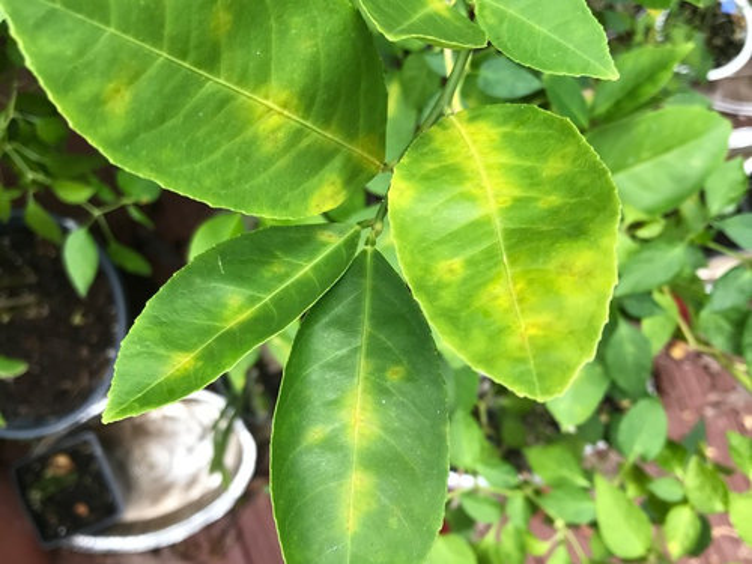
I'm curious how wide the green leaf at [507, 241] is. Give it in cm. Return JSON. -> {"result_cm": 5.8}
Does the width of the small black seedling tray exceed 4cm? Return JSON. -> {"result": true}
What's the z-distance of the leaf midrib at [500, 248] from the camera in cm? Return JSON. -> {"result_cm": 31.5}
